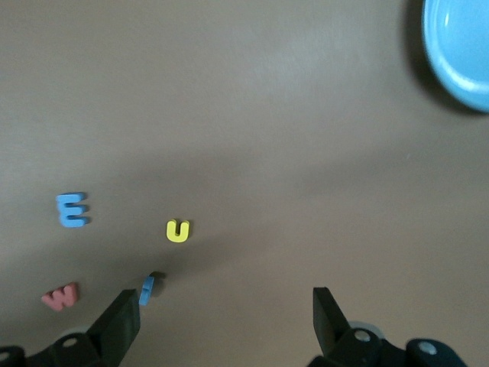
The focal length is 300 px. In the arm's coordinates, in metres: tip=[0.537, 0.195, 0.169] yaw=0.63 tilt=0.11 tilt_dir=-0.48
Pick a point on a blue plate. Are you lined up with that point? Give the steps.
Blue plate: at (455, 24)
Spot straight below the gripper: (227, 205)
Offset right in the image ≈ 0.240 m
Offset up in the image ≈ 0.189 m
Image right, in the arm's axes = (cos(yaw), sin(yaw)) = (cos(0.63), sin(0.63)) = (0.808, 0.589)
Image up, in the arm's axes = (-sin(yaw), cos(yaw)) = (-0.589, 0.808)
Move = offset right · image right + offset up · image up = 0.240 · (0.808, 0.589) + 0.189 · (-0.589, 0.808) = (0.083, 0.294) m
New position = tip + move = (0.537, 0.195) + (0.083, 0.294) = (0.620, 0.489) m
Length of the move = √(0.083² + 0.294²) = 0.305 m
Lined up (within 0.02 m)? 0.305 ≥ 0.02, so no
